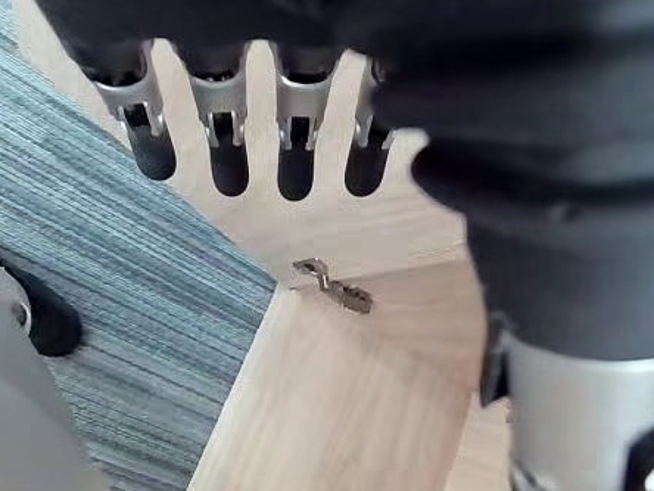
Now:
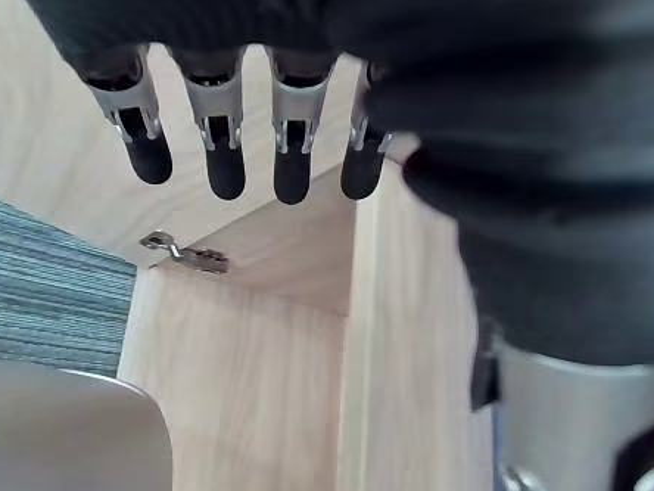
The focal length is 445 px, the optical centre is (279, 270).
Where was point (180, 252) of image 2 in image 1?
[328, 284]
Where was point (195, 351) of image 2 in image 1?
[313, 381]
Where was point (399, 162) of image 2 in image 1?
hidden
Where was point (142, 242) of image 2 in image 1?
[294, 264]
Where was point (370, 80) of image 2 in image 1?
on the gripper
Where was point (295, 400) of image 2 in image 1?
[399, 462]
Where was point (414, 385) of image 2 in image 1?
out of view
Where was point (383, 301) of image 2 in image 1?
hidden
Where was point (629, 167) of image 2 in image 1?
on the gripper
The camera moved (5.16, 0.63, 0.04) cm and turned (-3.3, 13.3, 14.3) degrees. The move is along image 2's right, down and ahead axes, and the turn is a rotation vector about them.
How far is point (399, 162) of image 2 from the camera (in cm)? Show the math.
In image 1: hidden, so can't triangulate
Depth by eye ~ 27.7 cm
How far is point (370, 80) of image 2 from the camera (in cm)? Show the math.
In image 1: it moves with the camera, so can't triangulate
Depth by eye ~ 5.9 cm
